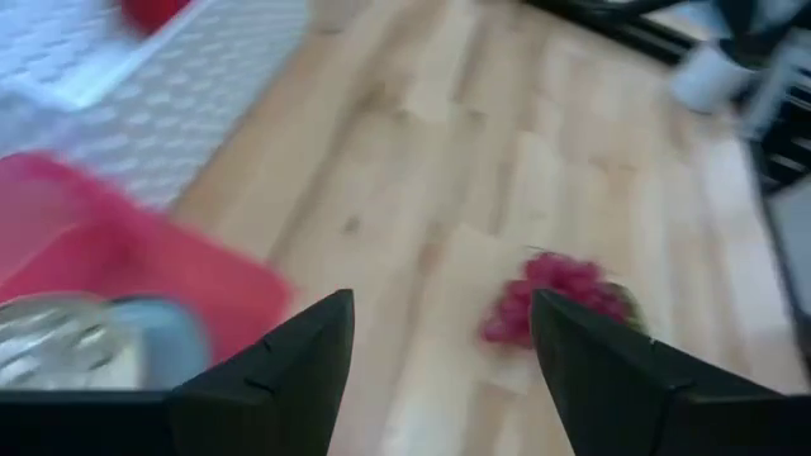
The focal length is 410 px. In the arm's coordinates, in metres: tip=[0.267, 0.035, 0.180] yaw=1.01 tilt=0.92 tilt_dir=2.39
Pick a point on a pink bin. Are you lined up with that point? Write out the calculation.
Pink bin: pixel (85, 242)
Where the gripper would land if lowered vertically: (355, 410)
Offset right in the picture ~ -0.196 m
Offset up in the picture ~ 0.101 m
Picture right, in the arm's axes = (cos(yaw), sin(yaw)) = (cos(1.01), sin(1.01)) = (0.532, 0.847)
Picture up, in the arm's axes = (-sin(yaw), cos(yaw)) = (-0.847, 0.532)
Move = offset right * picture right + offset up * picture up = -0.196 * (0.532, 0.847) + 0.101 * (-0.847, 0.532) = (-0.190, -0.112) m
New position = tip + move = (0.267, 0.035) + (-0.190, -0.112) = (0.077, -0.077) m
Distance to move = sqrt((-0.190)**2 + (-0.112)**2) = 0.221 m
Lined up (within 0.02 m)? 0.221 >= 0.02, so no
